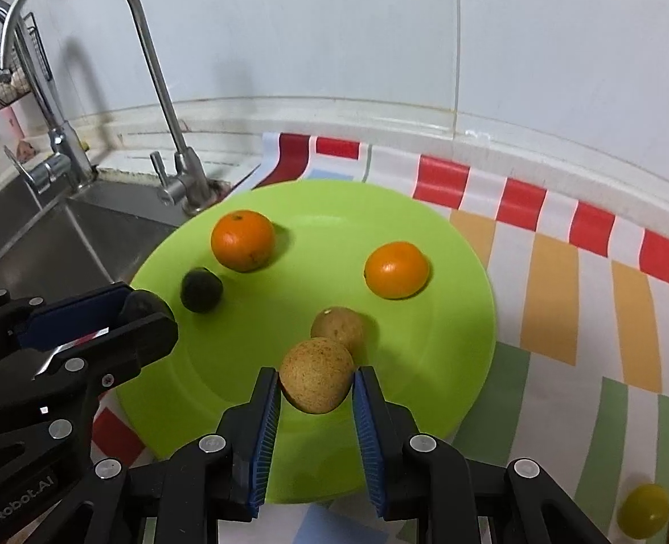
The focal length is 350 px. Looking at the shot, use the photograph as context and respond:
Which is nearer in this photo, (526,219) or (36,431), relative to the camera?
(36,431)

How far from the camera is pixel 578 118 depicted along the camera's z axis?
0.204m

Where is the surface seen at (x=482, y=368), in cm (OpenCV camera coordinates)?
(6.9, 4.4, 14.8)

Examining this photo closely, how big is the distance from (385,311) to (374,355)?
2.8 centimetres

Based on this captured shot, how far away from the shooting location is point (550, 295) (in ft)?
0.648

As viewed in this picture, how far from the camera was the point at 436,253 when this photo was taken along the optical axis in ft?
0.681

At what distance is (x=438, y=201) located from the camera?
10.74 inches

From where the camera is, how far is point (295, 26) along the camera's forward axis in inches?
9.92

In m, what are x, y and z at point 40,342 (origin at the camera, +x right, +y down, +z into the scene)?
(-0.121, 0.028, 0.105)

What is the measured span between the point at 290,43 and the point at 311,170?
4.88 inches

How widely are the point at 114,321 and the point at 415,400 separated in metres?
0.142

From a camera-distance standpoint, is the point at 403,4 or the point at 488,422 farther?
the point at 403,4

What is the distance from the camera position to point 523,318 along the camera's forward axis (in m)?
0.188

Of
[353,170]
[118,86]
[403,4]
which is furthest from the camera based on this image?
[118,86]

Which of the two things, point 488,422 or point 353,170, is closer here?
point 488,422

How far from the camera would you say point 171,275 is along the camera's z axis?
8.51 inches

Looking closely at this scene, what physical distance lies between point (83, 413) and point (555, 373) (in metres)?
0.213

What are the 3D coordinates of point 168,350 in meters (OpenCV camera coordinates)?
(-0.068, 0.032, 0.131)

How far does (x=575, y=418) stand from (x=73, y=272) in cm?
43.1

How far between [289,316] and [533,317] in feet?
0.483

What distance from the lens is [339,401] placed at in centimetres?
11.4

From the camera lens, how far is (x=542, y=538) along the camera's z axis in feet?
0.138

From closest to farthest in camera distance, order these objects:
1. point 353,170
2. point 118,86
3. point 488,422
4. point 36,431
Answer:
point 36,431
point 488,422
point 353,170
point 118,86
